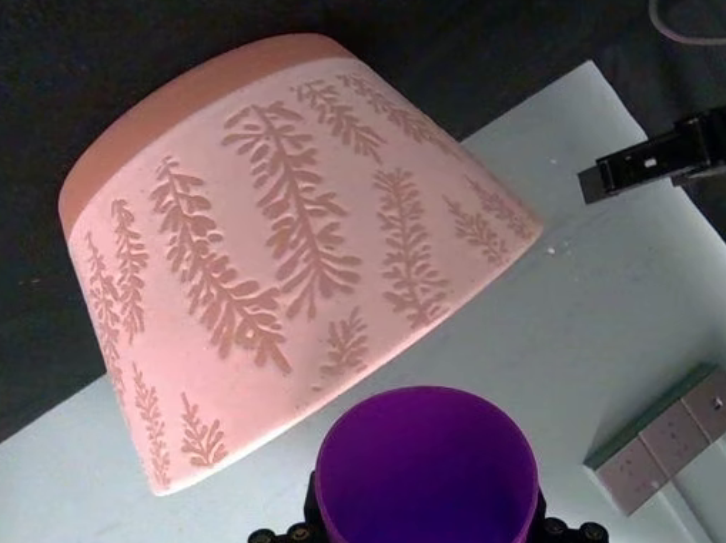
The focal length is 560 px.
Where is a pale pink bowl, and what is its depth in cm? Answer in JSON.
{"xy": [271, 267], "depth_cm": 11.1}
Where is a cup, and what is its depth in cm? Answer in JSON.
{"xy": [425, 496], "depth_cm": 16.6}
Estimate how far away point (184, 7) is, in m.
0.106
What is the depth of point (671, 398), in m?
0.865
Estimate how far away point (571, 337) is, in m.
0.865
